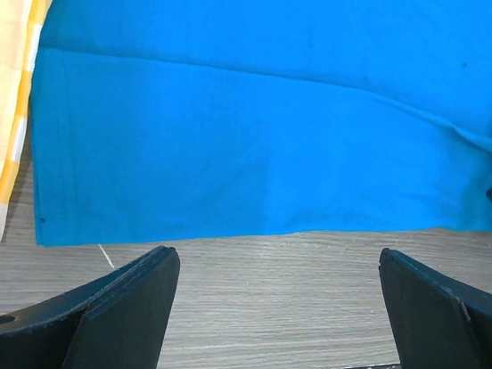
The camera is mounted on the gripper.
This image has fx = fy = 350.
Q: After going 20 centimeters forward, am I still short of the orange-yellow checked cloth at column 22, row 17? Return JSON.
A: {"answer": false}
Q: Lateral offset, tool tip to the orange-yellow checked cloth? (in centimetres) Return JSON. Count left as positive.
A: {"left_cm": 14.4}
